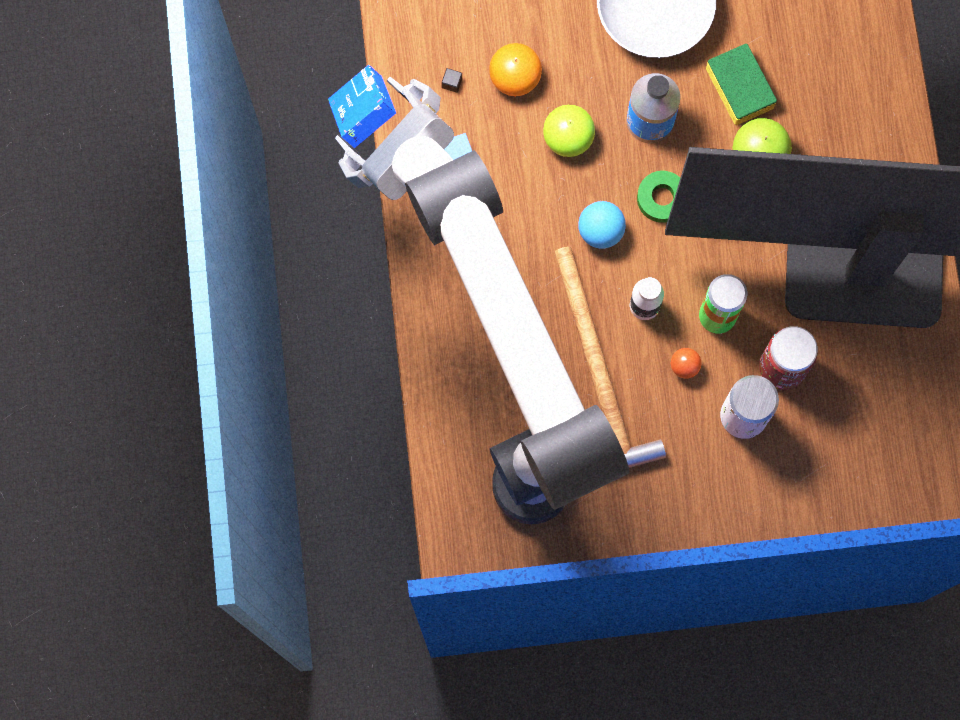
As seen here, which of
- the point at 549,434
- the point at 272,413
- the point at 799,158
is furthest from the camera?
the point at 272,413

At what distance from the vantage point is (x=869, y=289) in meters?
2.925

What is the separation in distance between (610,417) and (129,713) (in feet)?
3.470

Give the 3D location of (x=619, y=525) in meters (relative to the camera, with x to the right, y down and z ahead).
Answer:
(0.193, 0.229, 2.863)

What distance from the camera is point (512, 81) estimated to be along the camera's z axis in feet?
9.652

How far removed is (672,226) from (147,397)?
1.121 m

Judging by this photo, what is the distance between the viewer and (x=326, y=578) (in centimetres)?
345.9

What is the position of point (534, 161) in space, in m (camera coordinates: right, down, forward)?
(0.078, -0.285, 2.978)

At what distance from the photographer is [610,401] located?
2.876m

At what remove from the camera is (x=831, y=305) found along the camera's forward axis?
2.920 m

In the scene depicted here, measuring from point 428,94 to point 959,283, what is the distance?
0.853 meters

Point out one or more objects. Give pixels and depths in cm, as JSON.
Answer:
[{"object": "jar", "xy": [788, 357], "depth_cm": 279.4}, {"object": "sponge", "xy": [741, 84], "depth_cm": 296.7}]

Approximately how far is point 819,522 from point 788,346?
25.7 centimetres

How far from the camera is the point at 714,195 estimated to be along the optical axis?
2661 mm

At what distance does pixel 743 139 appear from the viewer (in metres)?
2.915

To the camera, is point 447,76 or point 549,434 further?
point 447,76

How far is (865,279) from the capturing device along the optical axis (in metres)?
2.898

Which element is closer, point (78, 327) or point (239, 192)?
point (239, 192)
